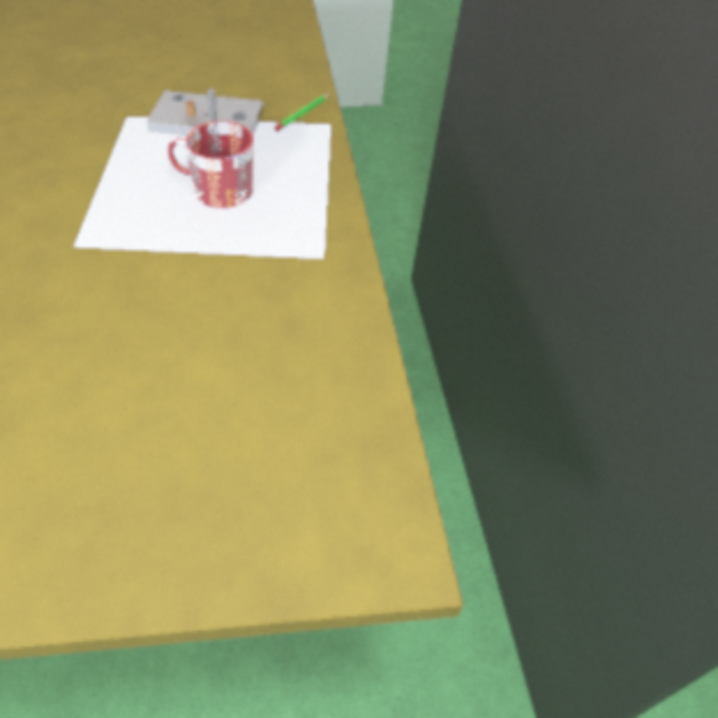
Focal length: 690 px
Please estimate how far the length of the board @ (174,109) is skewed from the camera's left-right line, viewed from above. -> 7°
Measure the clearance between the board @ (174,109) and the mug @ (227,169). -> 0.07 m
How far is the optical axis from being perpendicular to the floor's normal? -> 51°
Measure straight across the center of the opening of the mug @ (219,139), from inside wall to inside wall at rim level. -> 0.08 m
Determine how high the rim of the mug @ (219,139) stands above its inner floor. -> 0.07 m
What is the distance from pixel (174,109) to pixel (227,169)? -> 0.24 m
